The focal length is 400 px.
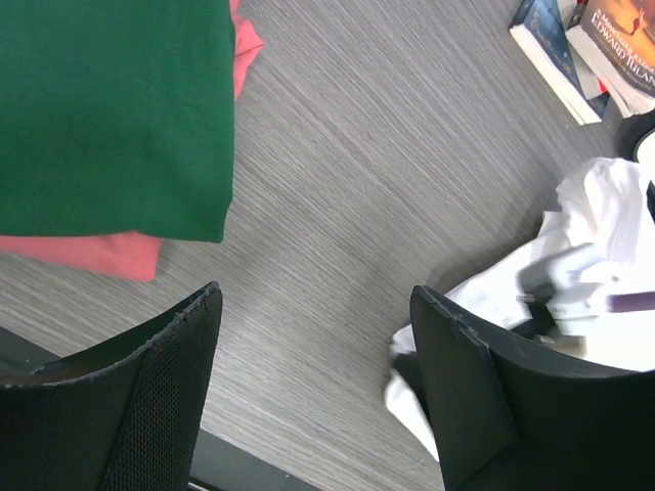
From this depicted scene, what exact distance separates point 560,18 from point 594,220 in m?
0.208

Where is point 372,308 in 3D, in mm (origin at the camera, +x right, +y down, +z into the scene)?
(35, 49, 326)

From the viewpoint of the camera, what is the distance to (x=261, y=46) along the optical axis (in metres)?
0.261

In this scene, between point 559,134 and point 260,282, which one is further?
point 559,134

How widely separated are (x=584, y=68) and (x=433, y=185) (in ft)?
0.722

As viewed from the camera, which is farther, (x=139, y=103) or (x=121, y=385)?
(x=139, y=103)

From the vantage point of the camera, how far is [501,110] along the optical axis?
0.388 meters

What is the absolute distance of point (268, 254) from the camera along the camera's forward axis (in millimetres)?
285

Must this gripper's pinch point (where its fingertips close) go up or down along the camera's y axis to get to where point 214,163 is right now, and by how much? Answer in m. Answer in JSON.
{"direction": "up", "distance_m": 0.058}

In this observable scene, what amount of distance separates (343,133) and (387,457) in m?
0.270

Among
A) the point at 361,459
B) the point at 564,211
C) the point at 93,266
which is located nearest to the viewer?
the point at 93,266

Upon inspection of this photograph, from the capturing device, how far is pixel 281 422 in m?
0.293

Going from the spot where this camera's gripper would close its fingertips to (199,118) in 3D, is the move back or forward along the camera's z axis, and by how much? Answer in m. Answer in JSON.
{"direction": "forward", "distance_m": 0.036}

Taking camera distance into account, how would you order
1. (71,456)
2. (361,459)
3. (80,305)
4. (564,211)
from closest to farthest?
(71,456) → (80,305) → (361,459) → (564,211)

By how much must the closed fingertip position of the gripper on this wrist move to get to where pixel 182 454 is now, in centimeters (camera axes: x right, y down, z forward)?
(-3.6, 3.8, -4.2)

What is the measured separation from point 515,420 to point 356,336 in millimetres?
250

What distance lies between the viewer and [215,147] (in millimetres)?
188

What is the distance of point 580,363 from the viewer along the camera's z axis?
7.9cm

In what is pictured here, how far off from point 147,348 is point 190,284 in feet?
0.588

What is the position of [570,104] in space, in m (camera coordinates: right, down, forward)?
(0.261, -0.154, 0.429)

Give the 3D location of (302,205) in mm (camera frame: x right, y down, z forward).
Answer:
(-19, -31, 296)

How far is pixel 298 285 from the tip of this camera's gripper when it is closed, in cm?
14.8

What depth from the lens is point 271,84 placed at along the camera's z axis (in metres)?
0.282

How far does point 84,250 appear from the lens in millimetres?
206

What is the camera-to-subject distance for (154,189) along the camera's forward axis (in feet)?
0.591

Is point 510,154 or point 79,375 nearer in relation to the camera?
point 79,375

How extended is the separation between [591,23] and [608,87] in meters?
0.069
